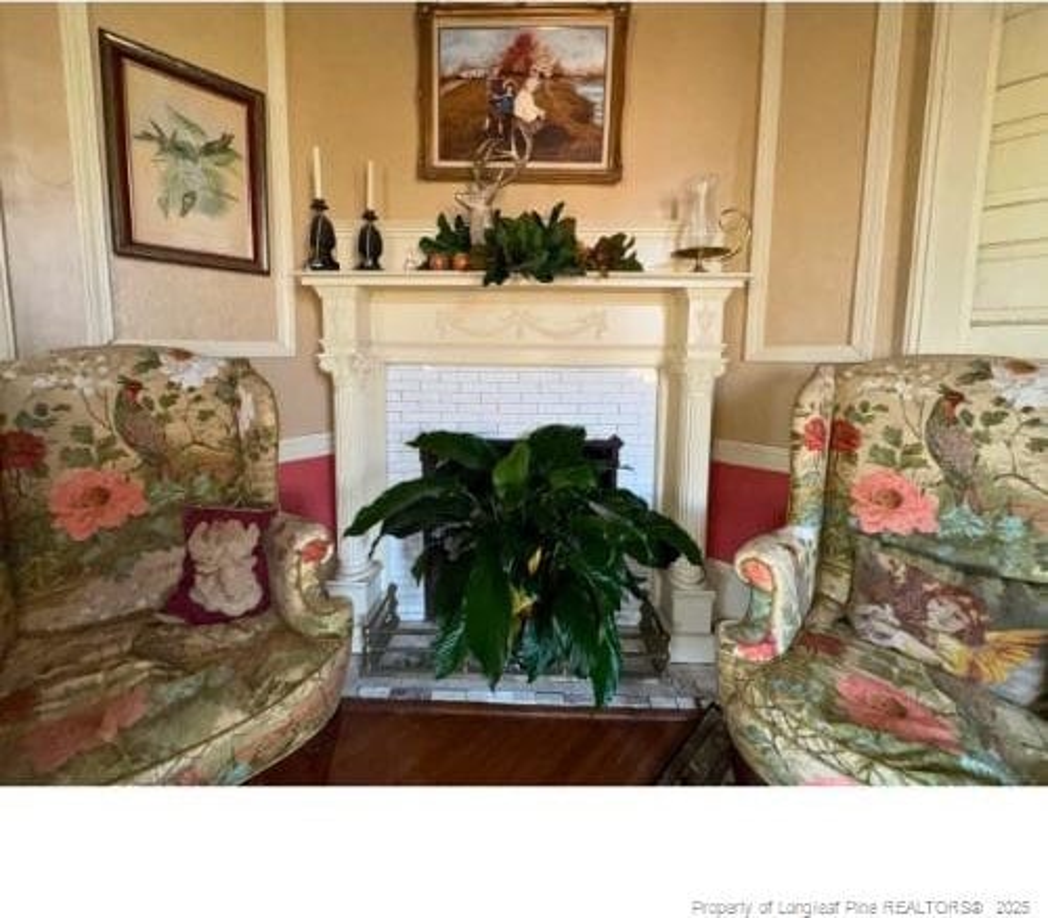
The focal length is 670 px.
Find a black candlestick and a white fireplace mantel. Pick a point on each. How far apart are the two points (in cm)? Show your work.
Black candlestick: at (321, 239), depth: about 224.8 cm
White fireplace mantel: at (531, 342), depth: about 236.4 cm
Difference in the image plane: about 77.2 cm
Depth difference = 236.4 - 224.8 = 11.6 cm
Total distance = sqrt(difference in the image plane^2 + depth difference^2) = sqrt(77.2^2 + 11.6^2) = 78.1 cm
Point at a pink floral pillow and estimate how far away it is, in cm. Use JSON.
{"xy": [223, 566], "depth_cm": 157.7}
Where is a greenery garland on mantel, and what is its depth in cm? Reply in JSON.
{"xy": [531, 248], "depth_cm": 206.6}
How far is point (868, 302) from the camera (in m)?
2.08
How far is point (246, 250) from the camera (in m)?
2.25
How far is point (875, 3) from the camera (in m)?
1.99
